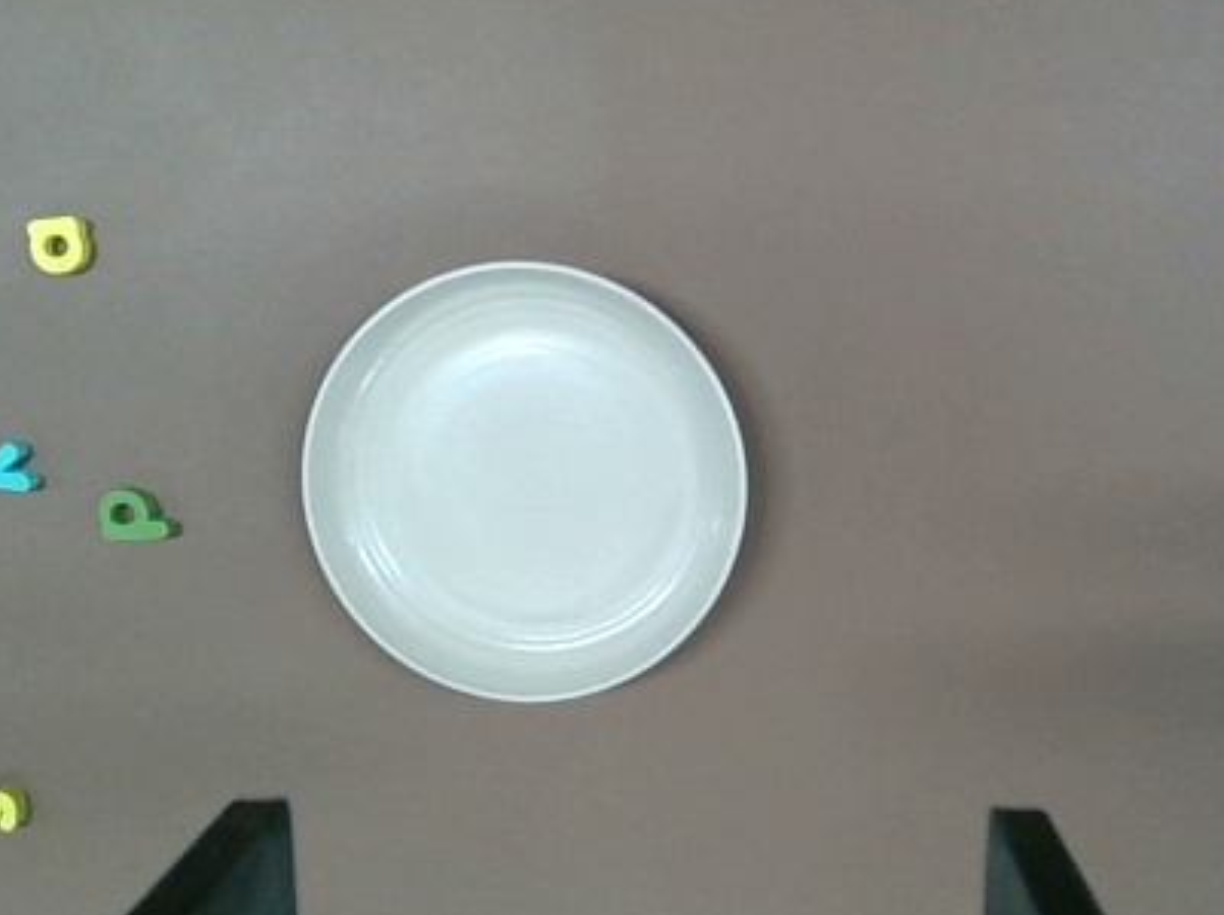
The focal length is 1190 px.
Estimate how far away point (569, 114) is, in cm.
52.5
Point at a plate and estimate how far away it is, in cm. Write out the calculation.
Pixel: (526, 459)
Edges: (303, 481), (746, 481)
Size in pixels = 746 − 303 = 443 px
Physical size ≈ 19.7 cm
Depth = focal length × physical size ÷ size in pixels = 1190 × 19.7 ÷ 443 = 52.9 cm
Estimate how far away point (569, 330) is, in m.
0.529
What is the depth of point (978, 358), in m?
0.531
